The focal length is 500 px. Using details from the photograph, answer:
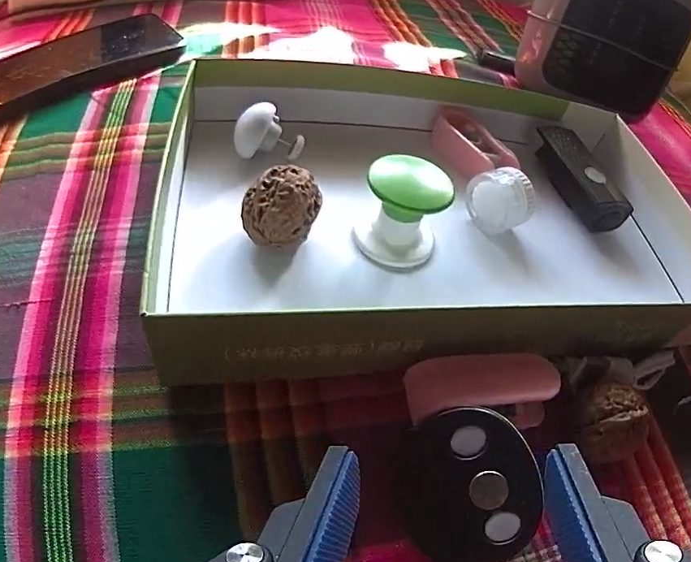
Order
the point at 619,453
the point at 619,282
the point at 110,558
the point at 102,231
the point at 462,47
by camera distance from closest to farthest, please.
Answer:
the point at 110,558 < the point at 619,453 < the point at 102,231 < the point at 619,282 < the point at 462,47

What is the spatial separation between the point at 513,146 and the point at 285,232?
0.16 m

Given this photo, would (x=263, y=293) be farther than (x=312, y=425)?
Yes

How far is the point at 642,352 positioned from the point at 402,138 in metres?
0.16

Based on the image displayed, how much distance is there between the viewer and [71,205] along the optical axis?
192 mm

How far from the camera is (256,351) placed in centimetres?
13.7

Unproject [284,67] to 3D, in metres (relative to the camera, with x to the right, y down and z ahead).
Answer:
(-0.032, -0.100, 0.220)

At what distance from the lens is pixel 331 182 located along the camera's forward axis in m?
0.22

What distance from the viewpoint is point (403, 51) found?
13.12 inches

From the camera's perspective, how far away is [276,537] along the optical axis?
0.08m

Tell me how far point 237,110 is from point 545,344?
177mm

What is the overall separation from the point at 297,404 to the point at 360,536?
0.146 ft

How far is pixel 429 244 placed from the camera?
0.20 metres

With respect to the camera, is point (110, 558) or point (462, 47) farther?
point (462, 47)

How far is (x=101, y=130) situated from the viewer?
0.23 meters

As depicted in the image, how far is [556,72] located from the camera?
30.1 cm

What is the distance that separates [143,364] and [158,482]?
0.04m

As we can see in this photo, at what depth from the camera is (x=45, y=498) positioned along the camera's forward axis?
0.12 metres

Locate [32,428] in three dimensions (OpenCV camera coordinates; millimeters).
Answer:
(-101, 42, 131)

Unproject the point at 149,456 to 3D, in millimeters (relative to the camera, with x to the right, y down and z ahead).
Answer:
(-60, 49, 133)

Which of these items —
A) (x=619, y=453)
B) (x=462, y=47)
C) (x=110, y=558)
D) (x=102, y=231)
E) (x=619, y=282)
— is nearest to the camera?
(x=110, y=558)

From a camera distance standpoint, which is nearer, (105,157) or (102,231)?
(102,231)

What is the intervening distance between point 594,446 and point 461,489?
56 millimetres
